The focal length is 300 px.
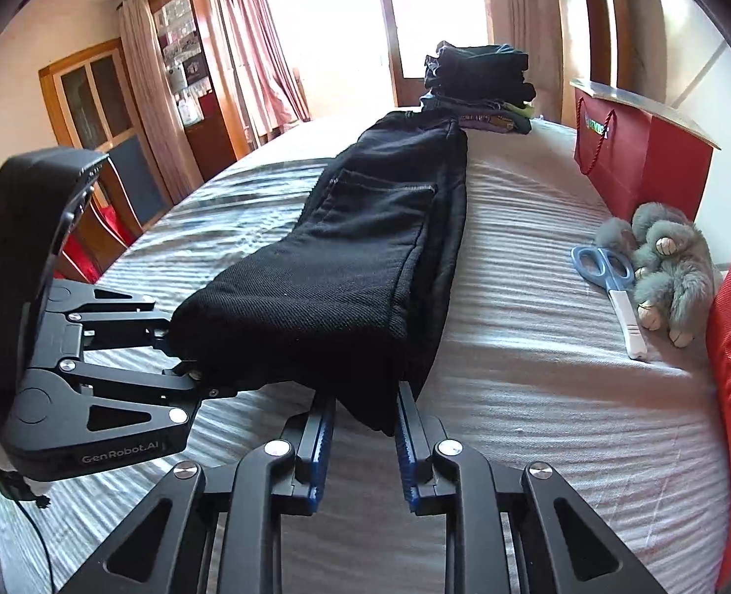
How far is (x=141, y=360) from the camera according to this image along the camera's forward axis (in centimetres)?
21.4

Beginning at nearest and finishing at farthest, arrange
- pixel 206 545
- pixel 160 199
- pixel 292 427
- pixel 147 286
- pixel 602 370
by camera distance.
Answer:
pixel 206 545 < pixel 292 427 < pixel 602 370 < pixel 147 286 < pixel 160 199

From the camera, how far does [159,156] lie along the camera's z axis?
233.7cm

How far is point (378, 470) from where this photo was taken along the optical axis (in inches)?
5.50

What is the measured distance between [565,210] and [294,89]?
475.4 centimetres

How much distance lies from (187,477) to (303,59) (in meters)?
5.004

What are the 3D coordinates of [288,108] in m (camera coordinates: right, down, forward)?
(-1.148, -2.867, 3.852)

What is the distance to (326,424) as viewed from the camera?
9.3cm

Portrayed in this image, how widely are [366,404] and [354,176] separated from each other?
25.8 centimetres

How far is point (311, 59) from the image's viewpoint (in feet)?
11.201

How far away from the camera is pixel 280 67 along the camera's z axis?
3399 mm

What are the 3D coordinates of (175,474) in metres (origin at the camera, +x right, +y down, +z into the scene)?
(-0.050, 0.046, 0.058)

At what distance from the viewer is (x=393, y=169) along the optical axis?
1.078ft

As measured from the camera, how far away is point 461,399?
6.42 inches

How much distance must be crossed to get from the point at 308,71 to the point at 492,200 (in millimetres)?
4719

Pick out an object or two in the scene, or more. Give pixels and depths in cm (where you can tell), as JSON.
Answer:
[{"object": "pale wall", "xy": [13, 80]}, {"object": "brown wooden cabinet", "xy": [92, 100]}, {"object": "bed", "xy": [536, 372], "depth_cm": 16.6}, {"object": "big window", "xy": [344, 36]}]

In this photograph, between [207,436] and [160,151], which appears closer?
[207,436]

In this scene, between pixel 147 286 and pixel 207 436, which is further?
pixel 147 286
